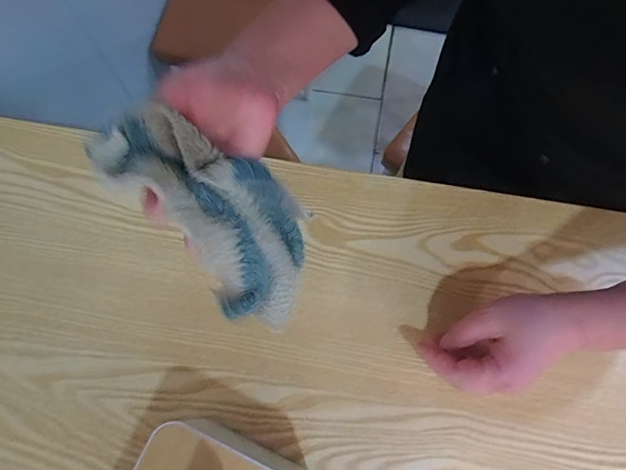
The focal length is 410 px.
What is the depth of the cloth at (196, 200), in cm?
27.8
